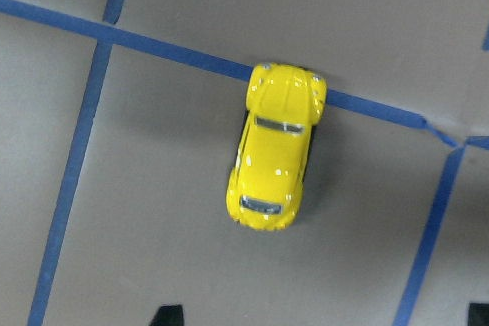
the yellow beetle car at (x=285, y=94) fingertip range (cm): 14.8
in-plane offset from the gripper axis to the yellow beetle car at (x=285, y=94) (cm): left: 1.6, then up: 7.4
